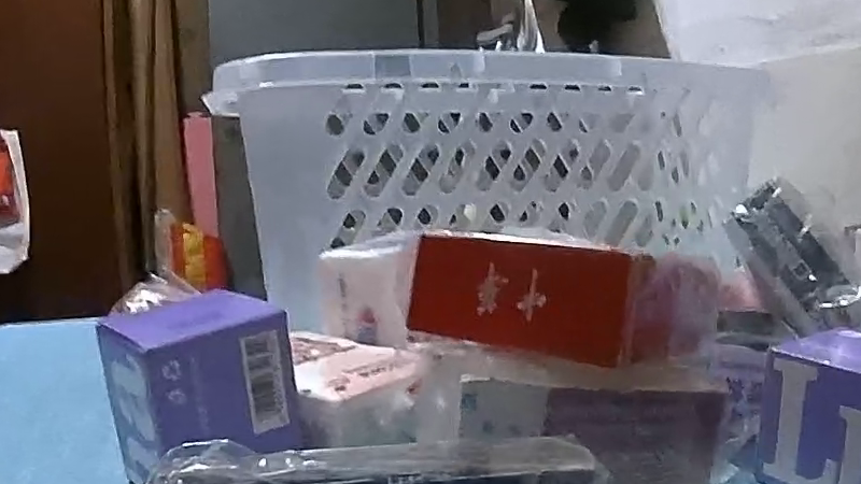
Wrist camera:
<question>Okay, so there's the white plastic laundry basket at (496, 154). Is the red box at (528, 299) closer to the camera than that, or farther?</question>
<answer>Closer.</answer>
<question>From the camera's view, to reach the purple box at (200, 385), which way must the white plastic laundry basket at (496, 154) travel horizontally?</question>
<answer>Left.</answer>
<question>With respect to the white plastic laundry basket at (496, 154), where is the purple box at (200, 385) in depth from the camera: farther or closer?</question>
<answer>Closer.</answer>
